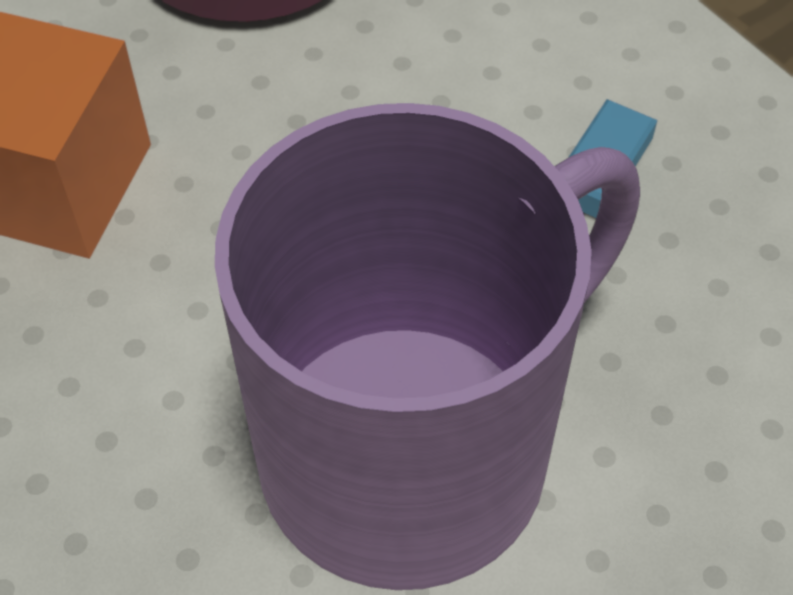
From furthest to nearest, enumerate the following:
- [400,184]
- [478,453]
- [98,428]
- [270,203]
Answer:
[98,428]
[400,184]
[270,203]
[478,453]

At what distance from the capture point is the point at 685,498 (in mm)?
352

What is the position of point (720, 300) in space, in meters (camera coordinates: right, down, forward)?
(0.098, 0.001, 0.387)

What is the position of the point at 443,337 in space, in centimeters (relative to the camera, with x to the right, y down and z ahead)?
(1.4, 1.2, 37.5)

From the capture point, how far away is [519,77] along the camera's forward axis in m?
0.437

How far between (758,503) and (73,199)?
21.3cm

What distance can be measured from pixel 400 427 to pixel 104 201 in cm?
17.3

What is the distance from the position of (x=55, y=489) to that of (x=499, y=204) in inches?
5.80

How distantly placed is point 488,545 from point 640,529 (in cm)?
4.6

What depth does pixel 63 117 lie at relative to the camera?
1.196ft

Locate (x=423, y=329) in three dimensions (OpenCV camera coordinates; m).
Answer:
(0.008, 0.009, 0.375)

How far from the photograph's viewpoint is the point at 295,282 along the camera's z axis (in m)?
0.333

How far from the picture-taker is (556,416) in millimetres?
307

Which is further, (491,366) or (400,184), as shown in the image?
(491,366)

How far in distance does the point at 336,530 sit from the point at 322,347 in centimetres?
7.2

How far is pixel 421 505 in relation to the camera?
29.2cm

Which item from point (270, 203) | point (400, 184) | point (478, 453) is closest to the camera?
point (478, 453)

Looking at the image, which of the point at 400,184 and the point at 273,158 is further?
the point at 400,184

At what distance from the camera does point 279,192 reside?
299 mm

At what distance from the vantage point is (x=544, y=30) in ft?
1.472

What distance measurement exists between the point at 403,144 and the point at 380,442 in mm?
78

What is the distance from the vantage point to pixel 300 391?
259 mm
